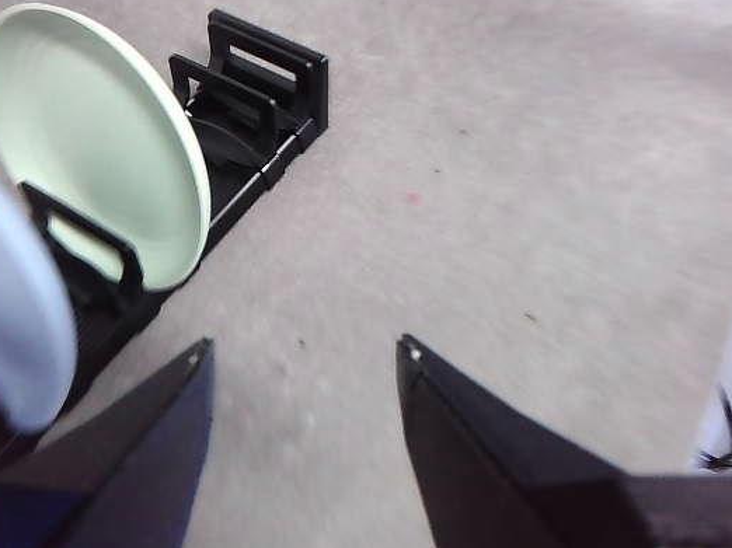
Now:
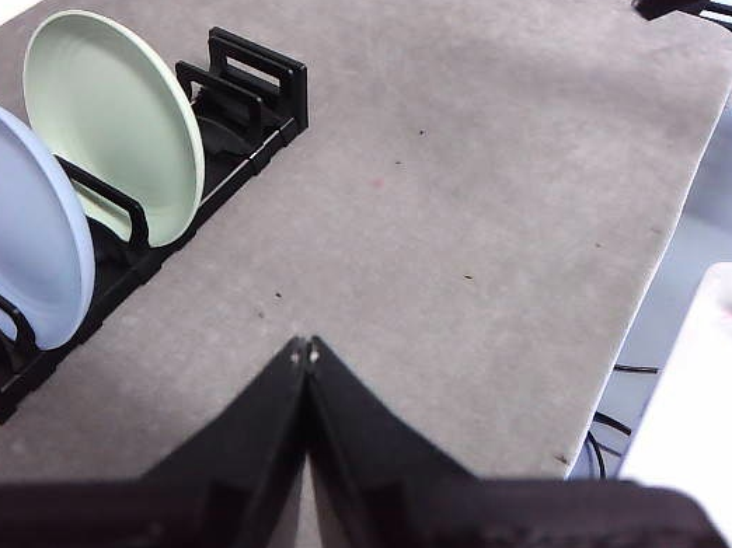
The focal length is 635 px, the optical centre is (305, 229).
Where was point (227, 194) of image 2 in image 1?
[236, 216]
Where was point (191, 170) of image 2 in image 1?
[191, 196]
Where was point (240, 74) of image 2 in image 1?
[247, 66]
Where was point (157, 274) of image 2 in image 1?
[155, 319]
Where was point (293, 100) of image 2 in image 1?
[312, 98]
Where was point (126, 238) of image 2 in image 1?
[117, 279]
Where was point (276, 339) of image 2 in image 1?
[302, 402]
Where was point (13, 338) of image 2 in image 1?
out of view
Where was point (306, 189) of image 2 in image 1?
[329, 207]
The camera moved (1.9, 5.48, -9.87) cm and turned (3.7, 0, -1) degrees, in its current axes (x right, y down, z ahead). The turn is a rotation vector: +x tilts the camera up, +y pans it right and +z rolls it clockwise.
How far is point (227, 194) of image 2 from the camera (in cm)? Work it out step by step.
Same point in image 1: (236, 216)
Lens distortion: small
With the camera's turn undone = (236, 216) rotated by (-3.7, 0, 1) degrees = (236, 256)
Shift in y = 256 - 194 = 62 px
Pixels from centre = 256 - 229 = 27 px
Depth = (focal length * move down - pixels from centre * move ahead) / shift = (635 * 5.48 - 27 * (-9.87)) / 62 = (3479.8 - (-266.49)) / 62 = 3746.29 / 62 = 60.4 cm
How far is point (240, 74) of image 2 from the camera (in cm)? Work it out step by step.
Same point in image 1: (247, 66)
Lens distortion: small
With the camera's turn undone = (247, 66) rotated by (-3.7, 0, 1) degrees = (250, 108)
Shift in y = 108 - 74 = 34 px
Pixels from centre = 108 - 229 = -121 px
Depth = (focal length * move down - pixels from centre * move ahead) / shift = (635 * 5.48 - (-121) * (-9.87)) / 34 = (3479.8 - 1194.27) / 34 = 2285.53 / 34 = 67.2 cm
